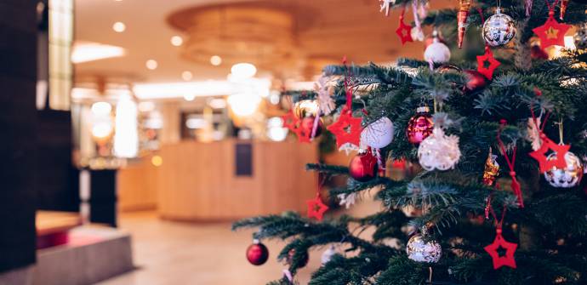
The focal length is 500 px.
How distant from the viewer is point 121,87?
41.5 ft

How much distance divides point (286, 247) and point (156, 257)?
337cm

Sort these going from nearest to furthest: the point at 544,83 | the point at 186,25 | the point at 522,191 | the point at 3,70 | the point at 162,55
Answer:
the point at 544,83, the point at 522,191, the point at 3,70, the point at 186,25, the point at 162,55

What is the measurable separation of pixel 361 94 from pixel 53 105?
4.24 m

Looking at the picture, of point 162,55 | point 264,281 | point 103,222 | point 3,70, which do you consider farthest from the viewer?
point 162,55

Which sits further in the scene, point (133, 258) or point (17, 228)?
point (133, 258)

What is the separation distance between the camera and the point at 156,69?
36.6 feet

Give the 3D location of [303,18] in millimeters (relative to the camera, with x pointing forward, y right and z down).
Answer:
(6844, 134, -1703)

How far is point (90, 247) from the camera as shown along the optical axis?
3.65 meters

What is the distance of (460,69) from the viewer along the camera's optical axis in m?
1.37

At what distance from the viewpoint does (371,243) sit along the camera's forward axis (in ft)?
5.49

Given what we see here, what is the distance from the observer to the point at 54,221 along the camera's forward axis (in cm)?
345

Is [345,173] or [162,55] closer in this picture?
[345,173]

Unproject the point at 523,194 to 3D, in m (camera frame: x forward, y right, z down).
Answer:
(1.43, 0.66, 0.15)

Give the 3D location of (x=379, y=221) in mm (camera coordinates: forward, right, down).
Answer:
(1657, 287, 263)

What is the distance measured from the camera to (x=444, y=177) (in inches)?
59.7

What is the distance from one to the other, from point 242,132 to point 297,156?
320 inches

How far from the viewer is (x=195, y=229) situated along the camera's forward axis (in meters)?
6.66

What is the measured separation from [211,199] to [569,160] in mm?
6593

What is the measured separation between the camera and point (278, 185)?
740 cm

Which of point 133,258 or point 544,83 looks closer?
point 544,83

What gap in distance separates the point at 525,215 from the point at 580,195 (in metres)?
0.19

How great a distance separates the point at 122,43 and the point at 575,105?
8.01m
